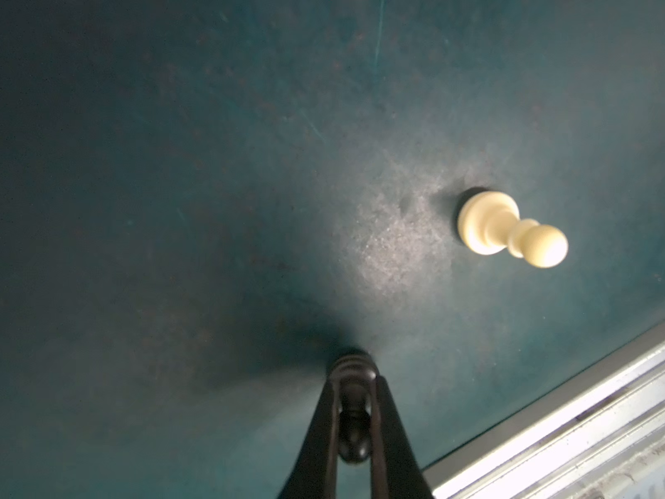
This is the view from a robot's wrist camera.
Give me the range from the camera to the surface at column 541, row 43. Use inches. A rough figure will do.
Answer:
3 in.
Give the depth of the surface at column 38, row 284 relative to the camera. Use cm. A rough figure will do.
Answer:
8 cm.
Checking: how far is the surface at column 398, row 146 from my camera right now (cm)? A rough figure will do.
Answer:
9 cm.
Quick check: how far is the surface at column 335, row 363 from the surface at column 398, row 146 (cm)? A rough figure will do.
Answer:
7 cm.
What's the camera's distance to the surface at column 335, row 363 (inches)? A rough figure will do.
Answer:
4 in.
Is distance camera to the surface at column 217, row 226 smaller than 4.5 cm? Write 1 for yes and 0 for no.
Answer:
0
